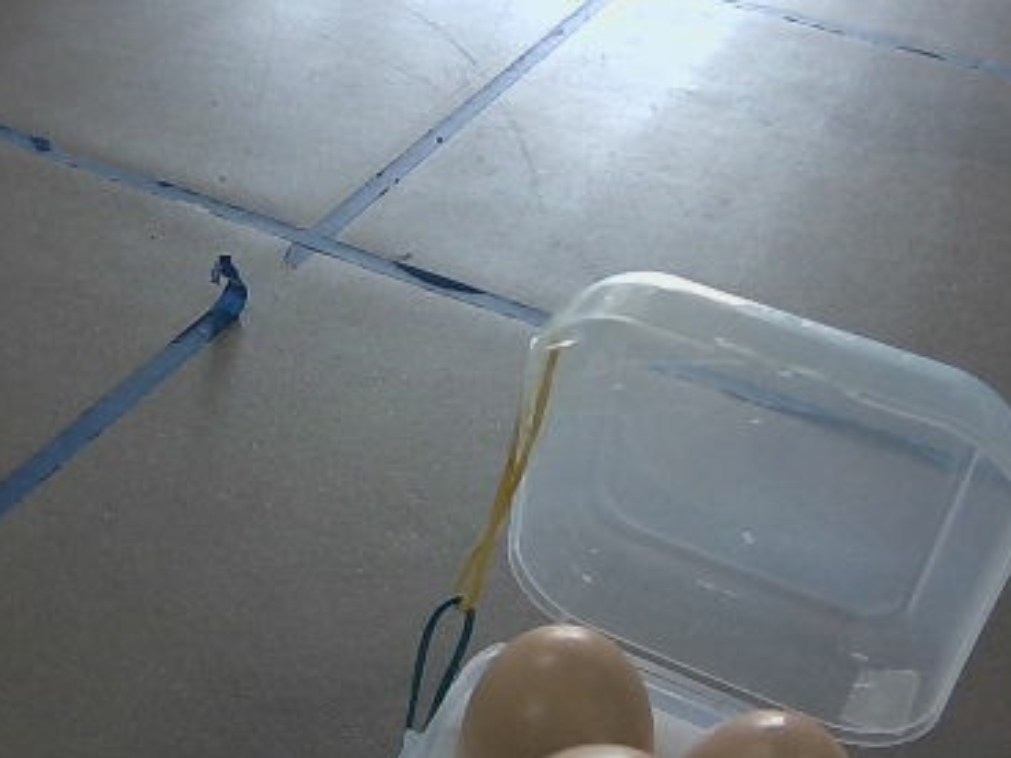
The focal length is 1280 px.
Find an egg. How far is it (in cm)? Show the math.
Position in the image: (561, 687)
Edge pixels: (457, 739), (637, 672)
Size in the image = sqrt((637 - 457)**2 + (739 - 672)**2) = 192 px
Real size ~ 4.2 cm
Distance = focal length * real size / size in the image = 1280 * 4.2 / 192 = 28.0 cm
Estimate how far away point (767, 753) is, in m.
0.264
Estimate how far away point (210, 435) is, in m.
0.415
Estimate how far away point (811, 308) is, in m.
0.530
